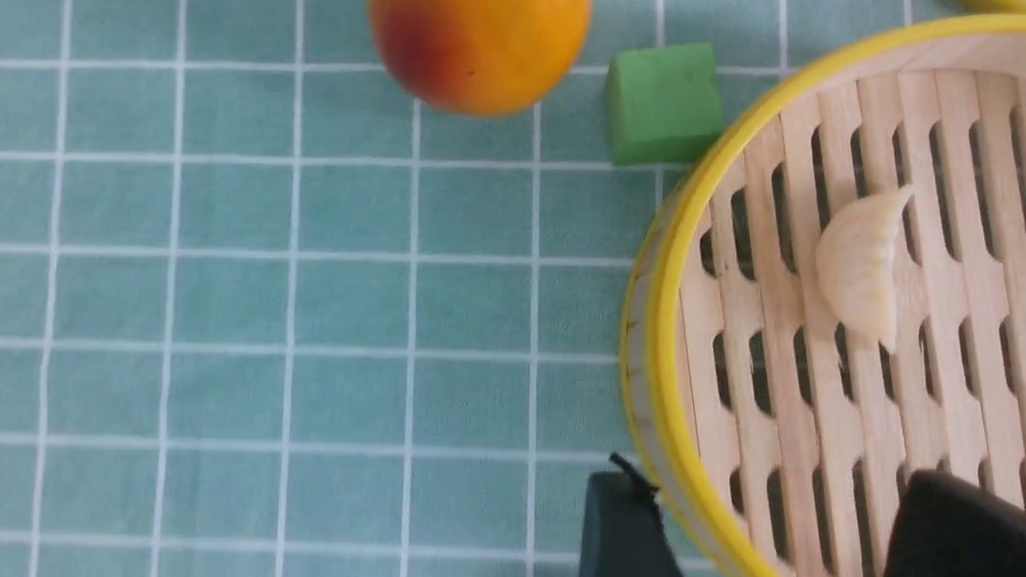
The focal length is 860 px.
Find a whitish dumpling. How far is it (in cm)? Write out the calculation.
Position in the image: (855, 254)
Edge pixels: (815, 259), (892, 268)
Apparent size = √((892 − 815)² + (268 − 259)²) = 78 px
Real size ≈ 2.5 cm
Distance = focal length × real size ÷ apparent size = 860 × 2.5 ÷ 78 = 27.6 cm
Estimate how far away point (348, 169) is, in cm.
33.7
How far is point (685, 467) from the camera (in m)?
0.261
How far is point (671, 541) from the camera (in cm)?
32.1
